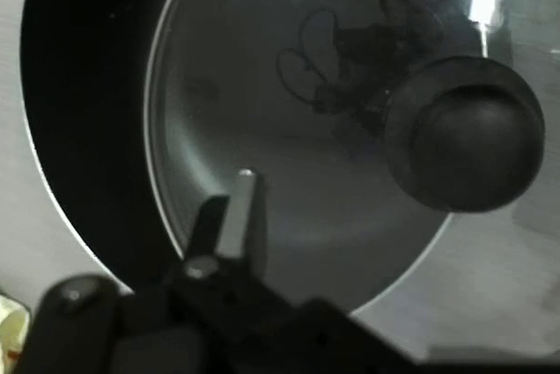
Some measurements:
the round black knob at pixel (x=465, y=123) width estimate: 2.2 inches
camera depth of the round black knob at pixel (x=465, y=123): 9.2 inches
